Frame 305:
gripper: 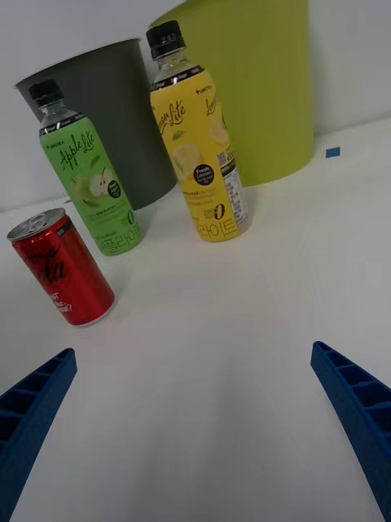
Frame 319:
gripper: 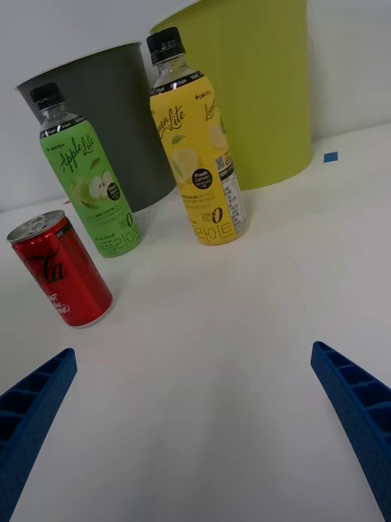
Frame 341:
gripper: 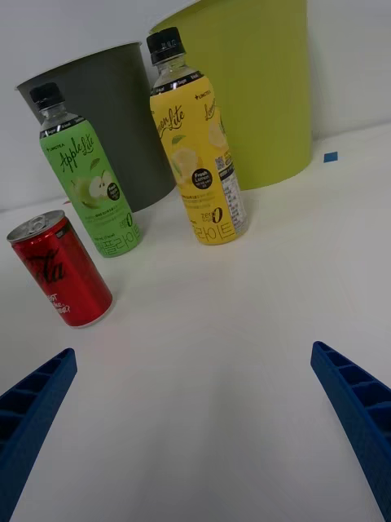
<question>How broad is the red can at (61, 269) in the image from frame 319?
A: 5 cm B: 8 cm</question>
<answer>A</answer>
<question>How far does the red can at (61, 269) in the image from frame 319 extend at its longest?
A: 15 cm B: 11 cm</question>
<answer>B</answer>
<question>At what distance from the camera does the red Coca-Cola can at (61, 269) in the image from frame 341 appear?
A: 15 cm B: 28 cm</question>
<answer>B</answer>
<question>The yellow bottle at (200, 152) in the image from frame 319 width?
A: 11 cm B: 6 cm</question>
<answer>B</answer>
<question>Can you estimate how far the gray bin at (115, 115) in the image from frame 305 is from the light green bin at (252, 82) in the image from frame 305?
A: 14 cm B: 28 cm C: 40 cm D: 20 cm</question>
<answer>D</answer>
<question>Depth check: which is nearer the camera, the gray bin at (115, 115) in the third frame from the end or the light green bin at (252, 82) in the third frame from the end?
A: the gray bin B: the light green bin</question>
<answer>B</answer>
